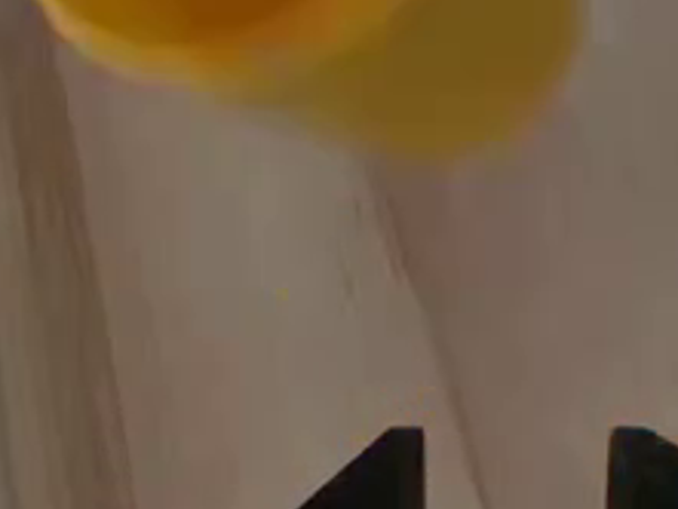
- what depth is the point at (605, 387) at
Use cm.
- Maybe 28.5 centimetres.
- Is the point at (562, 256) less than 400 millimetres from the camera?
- yes
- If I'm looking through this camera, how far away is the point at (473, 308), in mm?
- It's roughly 310 millimetres from the lens.
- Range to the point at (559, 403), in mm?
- I'd estimate 289 millimetres.
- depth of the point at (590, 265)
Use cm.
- Around 29.8 centimetres.
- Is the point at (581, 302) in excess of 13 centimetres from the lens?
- yes
